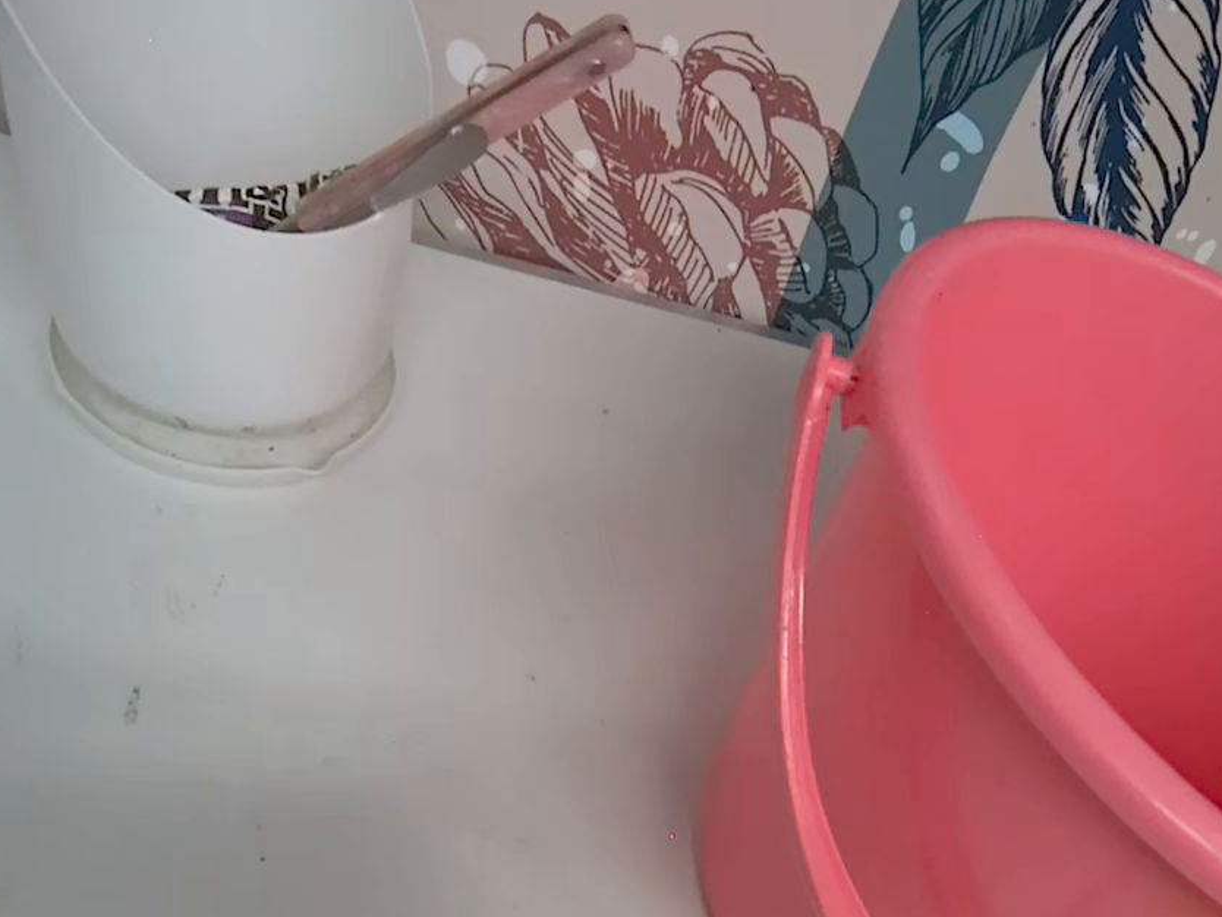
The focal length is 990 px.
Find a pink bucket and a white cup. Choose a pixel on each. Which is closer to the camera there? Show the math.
Pink bucket: at (1026, 908), depth ≈ 19.5 cm
White cup: at (205, 30), depth ≈ 31.5 cm
Compare the depths: 19.5 < 31.5
Closer: pink bucket
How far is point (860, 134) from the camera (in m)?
0.512
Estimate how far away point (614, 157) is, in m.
0.503
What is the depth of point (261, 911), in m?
0.270
